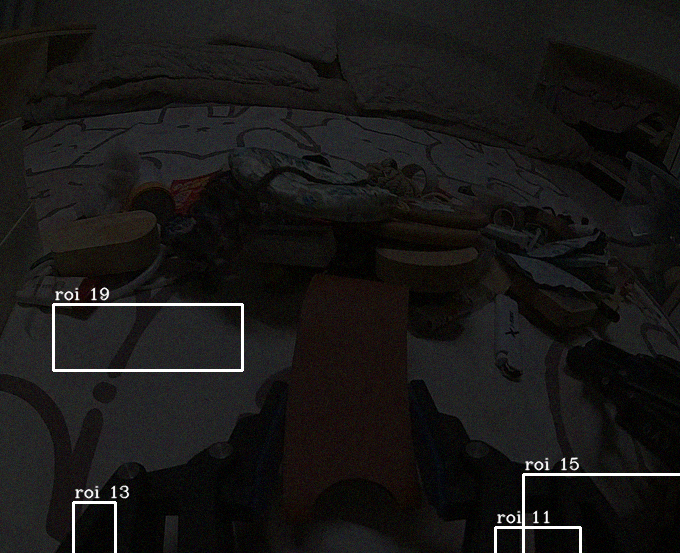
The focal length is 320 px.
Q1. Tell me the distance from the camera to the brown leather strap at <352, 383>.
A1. around 10.9 cm

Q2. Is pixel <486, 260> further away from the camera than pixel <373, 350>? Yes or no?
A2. yes

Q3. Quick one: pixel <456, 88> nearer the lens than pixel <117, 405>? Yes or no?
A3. no

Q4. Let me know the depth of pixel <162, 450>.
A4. around 10.5 cm

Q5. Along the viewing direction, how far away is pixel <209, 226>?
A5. around 17.5 cm

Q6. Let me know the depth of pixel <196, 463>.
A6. around 6.7 cm

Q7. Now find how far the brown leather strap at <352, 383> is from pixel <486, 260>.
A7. around 18.4 cm

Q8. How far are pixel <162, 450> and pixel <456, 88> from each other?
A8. around 107.2 cm

